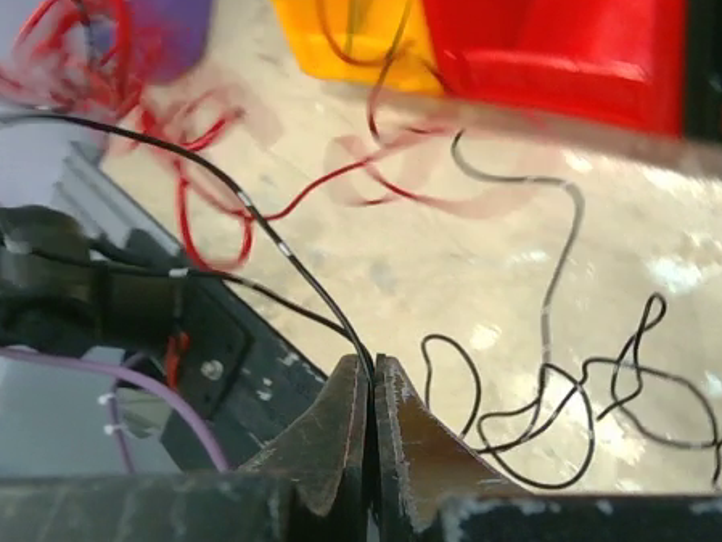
(1) From where this photo was taken, how far away is the surface at (301, 229)? Roughly is fine. Write numbers in words.
Solution: forty-two centimetres
(2) Compute the depth of the surface at (523, 39) in camera coordinates. Roughly is fine. Write numbers in words.
Solution: thirty-three centimetres
(3) Of the surface at (208, 86) and the surface at (590, 134), which has the smaller depth?
Solution: the surface at (590, 134)
(4) Tell me the distance from the viewpoint to the surface at (520, 324). Roughly is fine. Write numbers in words.
Solution: thirty centimetres
(5) From where this photo was taken, how far away is the surface at (406, 230)? Roughly is fine. Write numbers in words.
Solution: thirty-six centimetres
(6) Does the surface at (542, 472) fall at a range of less than 64 centimetres from the camera?
Solution: yes
(7) Not the pixel distance, the real one: how far is the surface at (590, 134) from the surface at (523, 39)? Roughly is fine. Write numbers in words.
Solution: seven centimetres
